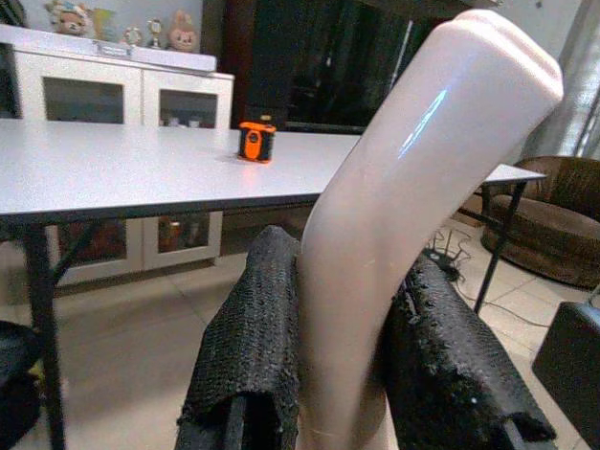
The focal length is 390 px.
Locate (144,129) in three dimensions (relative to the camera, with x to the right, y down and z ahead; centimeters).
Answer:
(-40.5, -24.9, 100.7)

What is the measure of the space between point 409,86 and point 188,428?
6.5cm

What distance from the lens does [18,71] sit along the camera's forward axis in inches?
41.25

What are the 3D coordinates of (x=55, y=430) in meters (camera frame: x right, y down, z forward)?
(-0.416, 0.350, 0.666)

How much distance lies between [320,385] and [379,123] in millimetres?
51

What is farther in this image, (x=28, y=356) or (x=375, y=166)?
(x=28, y=356)

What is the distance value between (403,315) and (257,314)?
2.6cm

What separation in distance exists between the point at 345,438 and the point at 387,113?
6.5 cm

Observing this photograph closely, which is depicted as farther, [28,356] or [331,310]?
[28,356]

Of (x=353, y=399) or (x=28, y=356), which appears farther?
(x=28, y=356)

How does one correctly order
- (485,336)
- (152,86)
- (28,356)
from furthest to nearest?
(152,86), (28,356), (485,336)

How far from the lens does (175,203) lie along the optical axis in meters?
0.572

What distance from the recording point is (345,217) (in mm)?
68

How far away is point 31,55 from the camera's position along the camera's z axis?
41.37 inches

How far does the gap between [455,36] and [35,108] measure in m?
1.328

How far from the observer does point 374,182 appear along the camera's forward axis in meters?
0.067

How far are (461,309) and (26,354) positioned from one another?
1076 millimetres

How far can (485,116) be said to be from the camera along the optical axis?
0.063m

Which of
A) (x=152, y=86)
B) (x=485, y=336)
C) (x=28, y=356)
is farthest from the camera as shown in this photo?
(x=152, y=86)

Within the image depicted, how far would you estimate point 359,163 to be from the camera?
69 mm

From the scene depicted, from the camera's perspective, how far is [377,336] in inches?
2.83

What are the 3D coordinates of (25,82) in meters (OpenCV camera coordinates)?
(-0.760, -0.394, 1.065)

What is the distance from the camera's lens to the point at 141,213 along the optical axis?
54.4 centimetres
